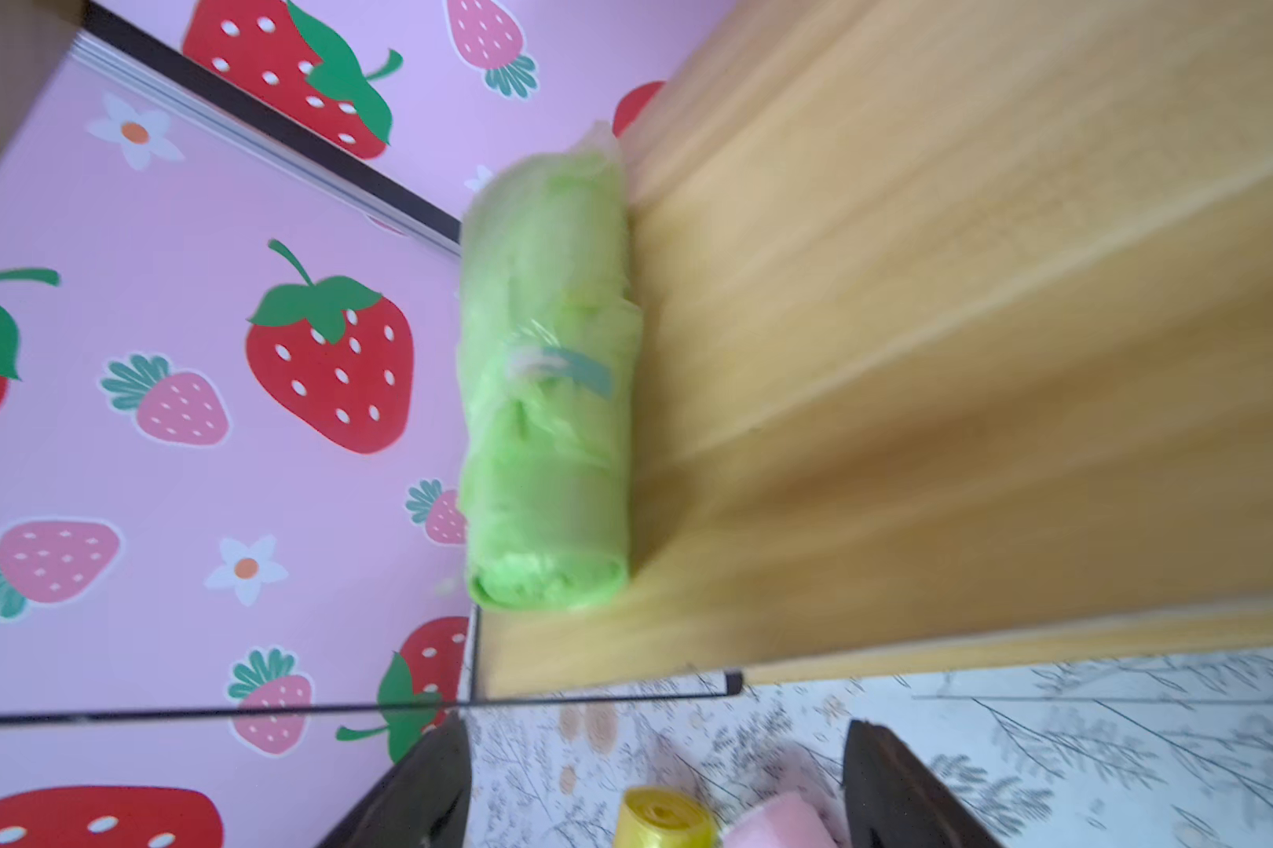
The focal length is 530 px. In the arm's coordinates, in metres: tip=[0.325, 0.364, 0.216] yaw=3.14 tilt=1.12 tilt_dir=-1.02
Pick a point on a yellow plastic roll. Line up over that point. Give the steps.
Yellow plastic roll: at (668, 829)
Going straight down, the gripper lands at: (1012, 737)
Error right in the image ≈ -0.166 m
Error up in the image ≈ -0.047 m
Image right, in the arm's axes = (cos(yaw), sin(yaw)) = (cos(3.14), sin(3.14)) = (-1.000, 0.002)
Image up, in the arm's axes = (-sin(yaw), cos(yaw)) = (-0.002, -1.000)
Move = error right × image right + error up × image up = -0.166 × (-1.000, 0.002) + (-0.047) × (-0.002, -1.000) = (0.166, 0.047) m
New position = tip + move = (0.325, 0.364) + (0.166, 0.047) = (0.491, 0.411) m
Distance to move = √(0.166² + 0.047²) = 0.173 m
Lined up before the move (within 0.02 m)? 0.173 ≥ 0.02, so no
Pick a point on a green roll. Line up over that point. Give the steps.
Green roll: at (547, 351)
Going straight down, the gripper lands at: (1012, 737)
Error right in the image ≈ -0.023 m
Error up in the image ≈ 0.087 m
Image right, in the arm's axes = (cos(yaw), sin(yaw)) = (cos(3.14), sin(3.14)) = (-1.000, 0.002)
Image up, in the arm's axes = (-sin(yaw), cos(yaw)) = (-0.002, -1.000)
Move = error right × image right + error up × image up = -0.023 × (-1.000, 0.002) + 0.087 × (-0.002, -1.000) = (0.023, -0.087) m
New position = tip + move = (0.325, 0.364) + (0.023, -0.087) = (0.348, 0.277) m
Distance to move = √(0.023² + (-0.087)²) = 0.090 m
Lined up before the move (within 0.02 m)? 0.090 ≥ 0.02, so no
